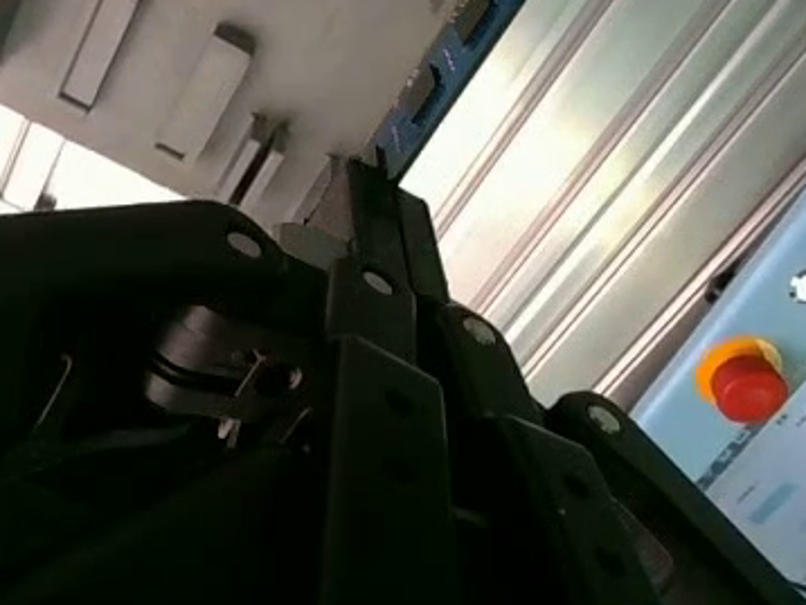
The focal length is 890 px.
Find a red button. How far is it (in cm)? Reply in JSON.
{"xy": [750, 390], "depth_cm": 37.4}
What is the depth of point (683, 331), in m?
0.422
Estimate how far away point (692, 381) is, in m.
0.398
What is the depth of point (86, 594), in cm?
6.6
